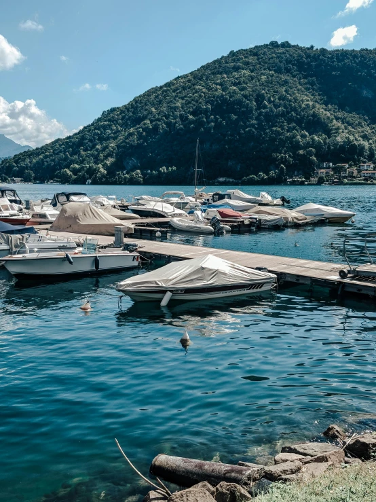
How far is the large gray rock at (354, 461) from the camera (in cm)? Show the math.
Edge pixels: (344, 460), (363, 461)
Real size: about 32.5 cm
Apparent size = sqrt((363 - 344)^2 + (461 - 460)^2) = 19 px
Focal length: about 490 px
Depth = focal length * real size / apparent size = 490 * 32.5 / 19 = 838.2 cm
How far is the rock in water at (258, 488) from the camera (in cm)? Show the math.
Edge pixels: (251, 496), (269, 480)
Real size: about 35.5 cm
Apparent size = sqrt((269 - 251)^2 + (496 - 480)^2) = 24 px
Depth = focal length * real size / apparent size = 490 * 35.5 / 24 = 724.8 cm
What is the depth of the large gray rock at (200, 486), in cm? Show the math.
Edge pixels: (191, 486), (214, 496)
Real size: about 38.7 cm
Apparent size = sqrt((214 - 191)^2 + (496 - 486)^2) = 25 px
Depth = focal length * real size / apparent size = 490 * 38.7 / 25 = 758.5 cm
